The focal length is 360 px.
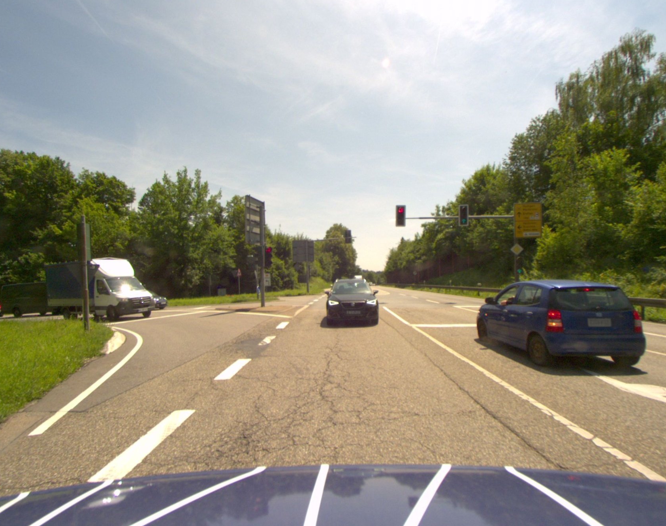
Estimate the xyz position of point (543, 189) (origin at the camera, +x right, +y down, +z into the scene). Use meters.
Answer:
(19.58, -6.75, 34.46)

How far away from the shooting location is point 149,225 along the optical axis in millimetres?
49200

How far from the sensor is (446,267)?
52.2 meters

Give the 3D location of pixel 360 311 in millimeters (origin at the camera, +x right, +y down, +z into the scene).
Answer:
(886, 1668, 12035)

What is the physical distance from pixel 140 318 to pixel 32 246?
45078 millimetres

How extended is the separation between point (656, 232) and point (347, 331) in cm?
1683

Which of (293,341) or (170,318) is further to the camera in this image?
(170,318)

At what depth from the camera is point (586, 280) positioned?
20.0m

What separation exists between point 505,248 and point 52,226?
57.6m

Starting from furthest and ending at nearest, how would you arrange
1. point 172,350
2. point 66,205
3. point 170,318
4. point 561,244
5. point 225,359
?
point 66,205
point 561,244
point 170,318
point 172,350
point 225,359

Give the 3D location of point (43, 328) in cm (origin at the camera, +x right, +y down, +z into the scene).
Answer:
(-1224, 280, 1473)

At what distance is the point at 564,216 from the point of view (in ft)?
81.7

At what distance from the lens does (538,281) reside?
25716mm

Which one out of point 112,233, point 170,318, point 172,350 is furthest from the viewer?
point 112,233

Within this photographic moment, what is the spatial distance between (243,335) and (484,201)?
40.6m

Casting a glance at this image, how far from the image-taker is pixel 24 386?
5.56 metres

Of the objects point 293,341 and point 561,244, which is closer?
point 293,341

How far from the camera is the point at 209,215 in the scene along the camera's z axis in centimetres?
4766

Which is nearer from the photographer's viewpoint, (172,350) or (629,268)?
(172,350)

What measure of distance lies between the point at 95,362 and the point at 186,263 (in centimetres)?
4184

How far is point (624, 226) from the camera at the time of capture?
19.3 meters

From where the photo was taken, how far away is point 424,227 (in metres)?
57.7

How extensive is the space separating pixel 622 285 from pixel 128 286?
24.7 meters
